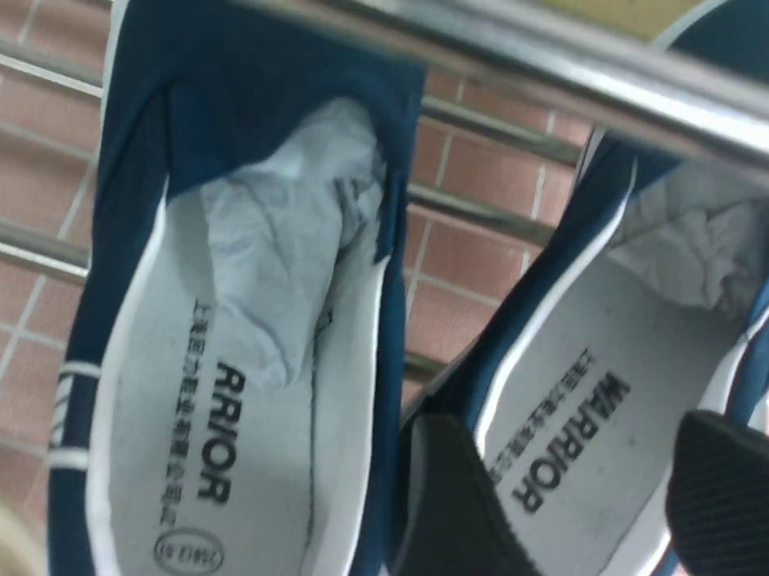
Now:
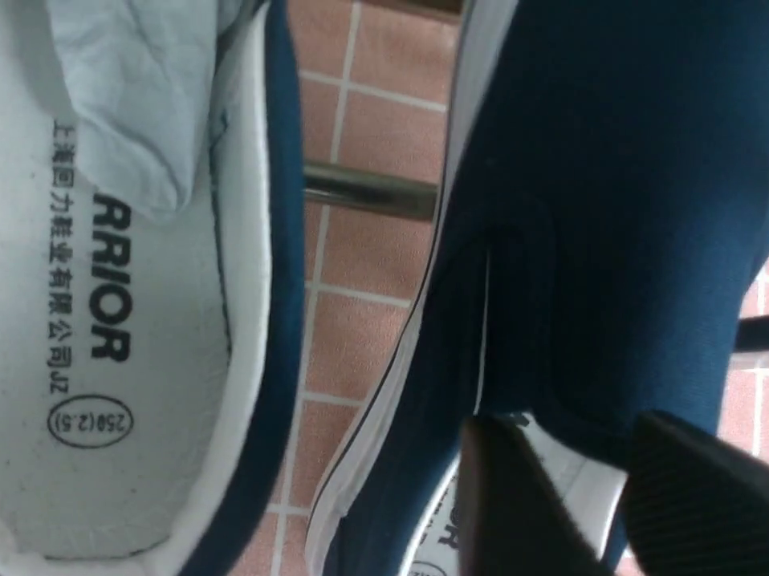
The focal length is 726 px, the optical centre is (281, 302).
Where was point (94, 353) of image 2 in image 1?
[200, 494]
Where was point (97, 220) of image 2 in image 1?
[218, 383]
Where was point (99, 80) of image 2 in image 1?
[238, 277]
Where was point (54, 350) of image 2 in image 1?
[168, 487]
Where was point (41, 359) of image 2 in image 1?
[157, 494]
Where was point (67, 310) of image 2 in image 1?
[183, 454]
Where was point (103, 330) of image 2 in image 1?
[210, 475]
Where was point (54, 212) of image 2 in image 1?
[185, 373]
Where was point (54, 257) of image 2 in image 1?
[179, 409]
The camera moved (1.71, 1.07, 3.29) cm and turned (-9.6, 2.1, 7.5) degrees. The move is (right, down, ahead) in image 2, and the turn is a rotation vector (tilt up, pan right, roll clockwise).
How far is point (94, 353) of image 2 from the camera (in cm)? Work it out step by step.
Same point in image 1: (200, 494)
Lens distortion: small
Without the rotation = (200, 494) rotated by (9.6, -2.1, -7.5) degrees = (193, 379)
Disparity in x = 193 − 94 = 99 px
Pixels from centre = 193 − 281 = -88 px
Depth = (focal length × move right − pixels from centre × move ahead) / disparity = (726 × 1.71 − (-88) × 3.29) / 99 = (1241.46 − (-289.52)) / 99 = 1530.98 / 99 = 15.5 cm
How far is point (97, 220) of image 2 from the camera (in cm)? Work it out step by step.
Same point in image 1: (218, 383)
Lens distortion: small
Without the rotation = (218, 383) rotated by (9.6, -2.1, -7.5) degrees = (195, 271)
Disparity in x = 195 − 97 = 98 px
Pixels from centre = 195 − 281 = -86 px
Depth = (focal length × move right − pixels from centre × move ahead) / disparity = (726 × 1.71 − (-86) × 3.29) / 98 = (1241.46 − (-282.94)) / 98 = 1524.4 / 98 = 15.6 cm
